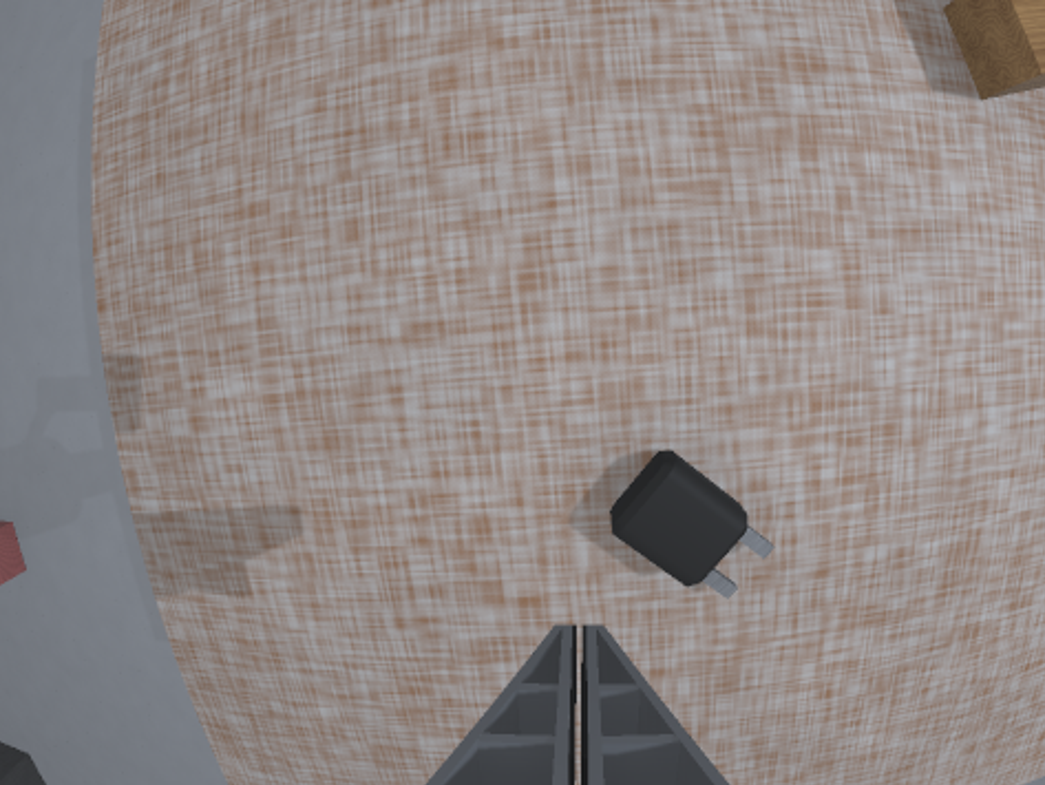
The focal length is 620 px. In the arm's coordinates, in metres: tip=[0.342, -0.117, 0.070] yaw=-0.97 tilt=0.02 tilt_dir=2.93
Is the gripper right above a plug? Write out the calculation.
Plug: pixel (683, 522)
Where the gripper would land: (584, 453)
Gap right in the image ≈ 0.037 m
Gap up in the image ≈ -0.019 m
Image right, in the arm's axes = (cos(yaw), sin(yaw)) = (cos(-0.97), sin(-0.97)) = (0.565, -0.825)
Image up, in the arm's axes = (-sin(yaw), cos(yaw)) = (0.825, 0.565)
Move = gap right * image right + gap up * image up = 0.037 * (0.565, -0.825) + (-0.019) * (0.825, 0.565) = (0.005, -0.041) m
New position = tip + move = (0.342, -0.117) + (0.005, -0.041) = (0.347, -0.158) m
Length of the move = sqrt(0.005^2 + (-0.041)^2) = 0.041 m
Lined up (within 0.02 m)? 0.041 >= 0.02, so no
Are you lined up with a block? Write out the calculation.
Block: pixel (1024, 43)
Where the gripper would land: (584, 453)
Gap right in the image ≈ 0.171 m
Gap up in the image ≈ 0.169 m
Image right, in the arm's axes = (cos(yaw), sin(yaw)) = (cos(-0.97), sin(-0.97)) = (0.565, -0.825)
Image up, in the arm's axes = (-sin(yaw), cos(yaw)) = (0.825, 0.565)
Move = gap right * image right + gap up * image up = 0.171 * (0.565, -0.825) + 0.169 * (0.825, 0.565) = (0.236, -0.046) m
New position = tip + move = (0.342, -0.117) + (0.236, -0.046) = (0.578, -0.163) m
Length of the move = sqrt(0.236^2 + (-0.046)^2) = 0.240 m
Lined up (within 0.02 m)? 0.240 >= 0.02, so no
